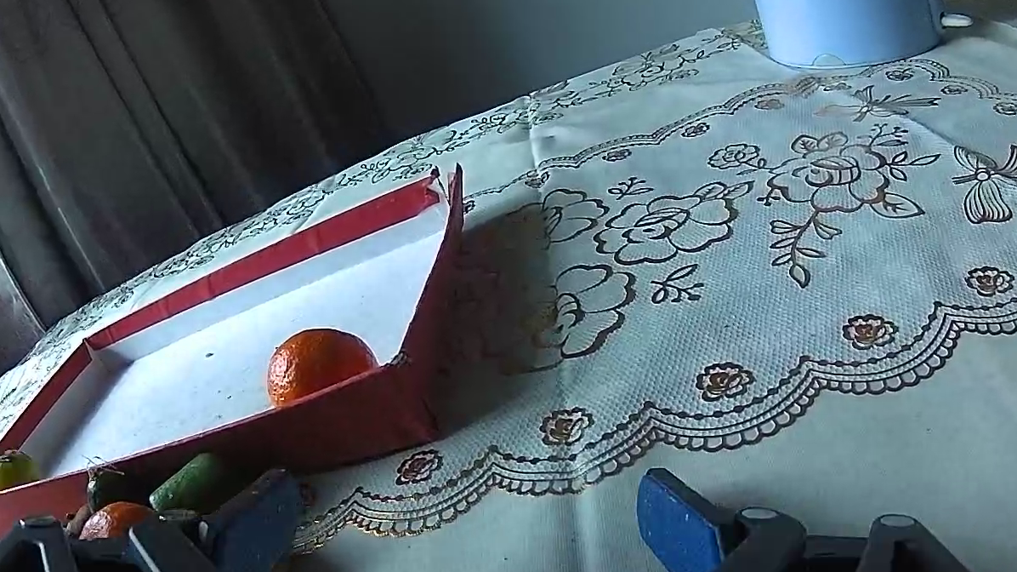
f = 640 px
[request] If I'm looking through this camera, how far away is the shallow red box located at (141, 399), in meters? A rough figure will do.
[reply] The depth is 0.36 m.
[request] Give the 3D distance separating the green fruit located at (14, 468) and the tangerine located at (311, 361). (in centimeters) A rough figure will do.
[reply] Estimated: 22 cm.
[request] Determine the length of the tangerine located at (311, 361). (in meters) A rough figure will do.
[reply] I'd say 0.04 m.
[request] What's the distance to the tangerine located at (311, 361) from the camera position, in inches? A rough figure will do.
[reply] It's roughly 9 in from the lens.
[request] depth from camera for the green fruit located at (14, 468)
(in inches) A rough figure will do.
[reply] Maybe 11 in.
